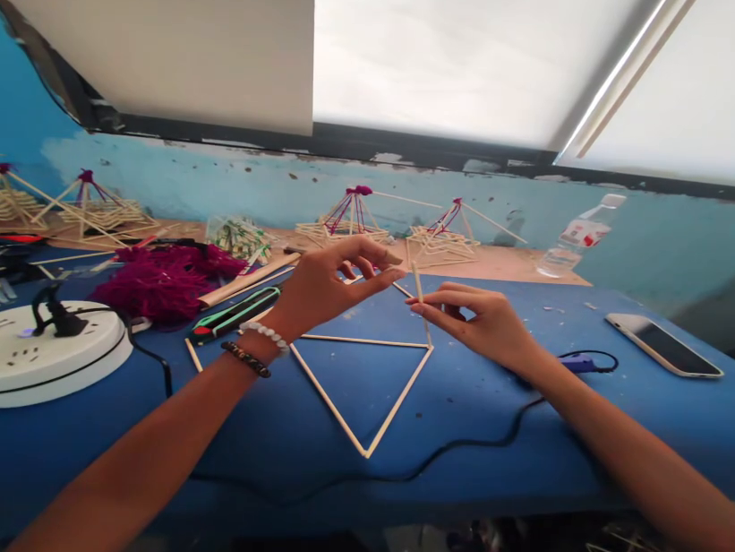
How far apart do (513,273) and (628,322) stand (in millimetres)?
231

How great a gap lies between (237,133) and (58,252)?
45.4 centimetres

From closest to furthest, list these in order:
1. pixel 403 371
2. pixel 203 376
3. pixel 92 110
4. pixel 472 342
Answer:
1. pixel 203 376
2. pixel 472 342
3. pixel 403 371
4. pixel 92 110

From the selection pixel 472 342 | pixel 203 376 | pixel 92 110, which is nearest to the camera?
pixel 203 376

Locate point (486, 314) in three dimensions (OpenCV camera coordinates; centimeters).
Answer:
(10.9, 4.8, 26.6)

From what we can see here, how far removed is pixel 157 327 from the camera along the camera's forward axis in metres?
0.352

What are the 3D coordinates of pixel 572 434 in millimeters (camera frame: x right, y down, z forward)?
(201, 206, 274)

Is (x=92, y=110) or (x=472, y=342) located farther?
(x=92, y=110)

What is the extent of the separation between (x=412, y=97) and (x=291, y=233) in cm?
43.9

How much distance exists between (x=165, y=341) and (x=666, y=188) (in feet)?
4.054

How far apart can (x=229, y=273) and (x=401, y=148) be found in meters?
0.514

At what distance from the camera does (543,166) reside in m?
0.735

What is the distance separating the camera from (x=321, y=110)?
0.597 m

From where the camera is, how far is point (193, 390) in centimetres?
20.9

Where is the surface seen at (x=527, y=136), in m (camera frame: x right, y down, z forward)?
(0.352, -0.402, 0.679)

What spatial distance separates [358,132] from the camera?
634 mm

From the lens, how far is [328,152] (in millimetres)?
648

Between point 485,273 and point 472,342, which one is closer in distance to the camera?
point 472,342

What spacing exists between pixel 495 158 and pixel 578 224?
270 millimetres

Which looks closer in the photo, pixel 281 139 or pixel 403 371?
pixel 403 371

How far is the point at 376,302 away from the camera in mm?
462

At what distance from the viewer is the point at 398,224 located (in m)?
0.803

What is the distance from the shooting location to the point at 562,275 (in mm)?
676
